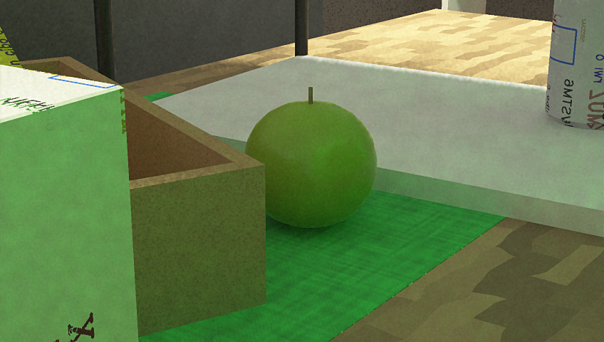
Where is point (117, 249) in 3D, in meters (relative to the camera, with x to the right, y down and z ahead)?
(-0.057, 0.024, 0.291)

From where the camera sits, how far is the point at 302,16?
984 mm

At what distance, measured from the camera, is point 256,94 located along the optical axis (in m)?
0.839

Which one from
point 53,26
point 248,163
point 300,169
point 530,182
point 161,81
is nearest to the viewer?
point 248,163

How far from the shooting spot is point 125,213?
11.46 inches

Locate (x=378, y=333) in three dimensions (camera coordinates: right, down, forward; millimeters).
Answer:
(37, 78, 459)

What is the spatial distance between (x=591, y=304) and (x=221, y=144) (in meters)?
0.208

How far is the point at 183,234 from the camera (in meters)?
0.451

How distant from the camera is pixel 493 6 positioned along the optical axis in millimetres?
4352

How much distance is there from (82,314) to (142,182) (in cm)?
16.0

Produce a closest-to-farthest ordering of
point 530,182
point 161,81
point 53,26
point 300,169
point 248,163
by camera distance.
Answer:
point 248,163 → point 300,169 → point 530,182 → point 161,81 → point 53,26

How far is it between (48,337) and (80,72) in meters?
0.408

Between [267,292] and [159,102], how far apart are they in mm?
350

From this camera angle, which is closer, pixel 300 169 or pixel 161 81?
pixel 300 169

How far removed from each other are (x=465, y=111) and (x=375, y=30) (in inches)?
18.62

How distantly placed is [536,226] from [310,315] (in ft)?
0.609

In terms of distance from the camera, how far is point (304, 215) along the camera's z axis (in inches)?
21.94

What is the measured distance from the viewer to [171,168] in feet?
1.770

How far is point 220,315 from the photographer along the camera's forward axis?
0.475 m

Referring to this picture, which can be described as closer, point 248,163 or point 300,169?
point 248,163

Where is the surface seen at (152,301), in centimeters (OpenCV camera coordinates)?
(-7.1, 6.2, 45.2)

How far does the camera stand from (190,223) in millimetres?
451
